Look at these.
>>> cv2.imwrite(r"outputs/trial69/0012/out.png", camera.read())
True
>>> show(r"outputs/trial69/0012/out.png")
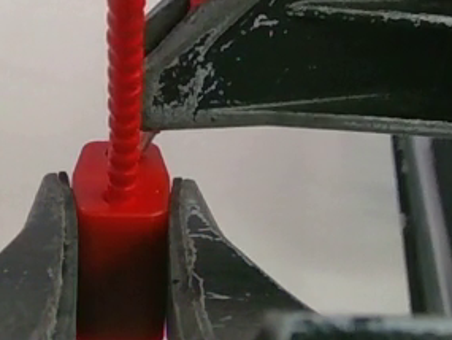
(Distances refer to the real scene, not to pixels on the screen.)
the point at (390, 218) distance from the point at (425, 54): 31.5 centimeters.
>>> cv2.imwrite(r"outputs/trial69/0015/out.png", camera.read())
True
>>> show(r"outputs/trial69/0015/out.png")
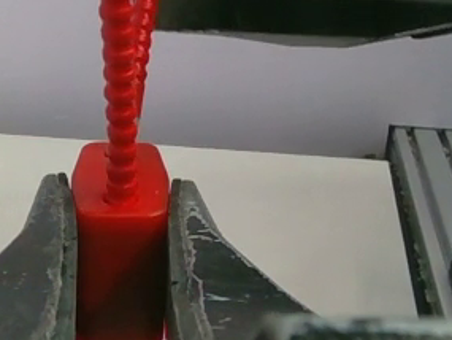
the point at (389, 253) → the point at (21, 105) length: 41.3 centimeters.
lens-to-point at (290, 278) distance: 52.8 centimeters.
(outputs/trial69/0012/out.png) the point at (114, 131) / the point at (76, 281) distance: 2.8 centimeters.
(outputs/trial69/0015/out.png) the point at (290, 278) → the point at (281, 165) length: 15.9 centimeters.
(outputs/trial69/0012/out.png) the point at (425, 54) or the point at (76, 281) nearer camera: The point at (76, 281).
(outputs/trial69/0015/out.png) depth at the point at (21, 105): 72.9 centimeters.
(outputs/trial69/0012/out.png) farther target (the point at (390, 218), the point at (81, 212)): The point at (390, 218).
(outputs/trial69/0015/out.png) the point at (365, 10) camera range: 19.4 centimeters.
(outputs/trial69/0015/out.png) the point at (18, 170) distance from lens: 63.8 centimeters.
